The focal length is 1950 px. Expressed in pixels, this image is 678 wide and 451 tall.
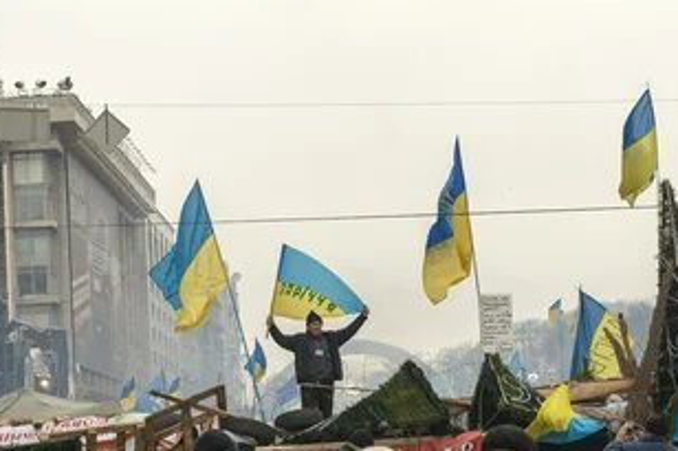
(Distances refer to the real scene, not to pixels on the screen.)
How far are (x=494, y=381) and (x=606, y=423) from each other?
4.34 feet

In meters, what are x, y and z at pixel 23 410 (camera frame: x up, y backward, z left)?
(-2.96, -31.21, 5.06)

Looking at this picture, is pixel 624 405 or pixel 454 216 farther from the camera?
pixel 454 216

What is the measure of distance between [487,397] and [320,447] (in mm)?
2462

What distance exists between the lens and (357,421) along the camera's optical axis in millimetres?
18457

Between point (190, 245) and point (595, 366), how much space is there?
9.99m

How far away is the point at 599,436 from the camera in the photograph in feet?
63.9

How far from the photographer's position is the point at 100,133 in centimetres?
5221

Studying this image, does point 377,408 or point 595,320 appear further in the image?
point 595,320

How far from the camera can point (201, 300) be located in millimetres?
26407

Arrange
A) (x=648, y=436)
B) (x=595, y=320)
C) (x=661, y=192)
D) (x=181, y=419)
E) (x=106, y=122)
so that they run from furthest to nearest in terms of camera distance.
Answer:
1. (x=106, y=122)
2. (x=595, y=320)
3. (x=661, y=192)
4. (x=181, y=419)
5. (x=648, y=436)

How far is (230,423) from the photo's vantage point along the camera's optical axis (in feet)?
61.4

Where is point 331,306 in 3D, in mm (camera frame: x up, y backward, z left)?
(-1031, -24712, 98)

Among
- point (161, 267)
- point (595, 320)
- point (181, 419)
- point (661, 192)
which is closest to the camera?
point (181, 419)

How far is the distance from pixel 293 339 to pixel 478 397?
1953 mm

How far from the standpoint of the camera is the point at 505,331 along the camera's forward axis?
2834 cm

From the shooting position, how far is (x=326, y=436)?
1820 centimetres

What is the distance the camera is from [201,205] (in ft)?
89.2

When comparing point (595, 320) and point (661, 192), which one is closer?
point (661, 192)

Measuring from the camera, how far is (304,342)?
775 inches

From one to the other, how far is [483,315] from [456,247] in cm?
317

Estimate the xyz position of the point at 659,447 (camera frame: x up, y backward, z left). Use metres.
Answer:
(-1.43, -12.56, -2.06)

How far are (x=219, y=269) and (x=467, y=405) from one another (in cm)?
682
